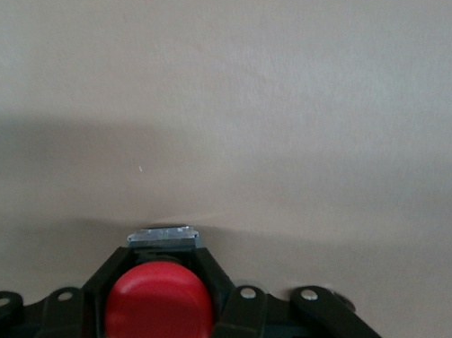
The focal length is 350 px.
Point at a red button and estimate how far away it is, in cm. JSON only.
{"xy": [159, 305], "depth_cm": 12.4}
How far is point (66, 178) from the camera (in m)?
0.193
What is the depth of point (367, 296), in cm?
21.2
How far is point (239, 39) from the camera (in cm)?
19.6
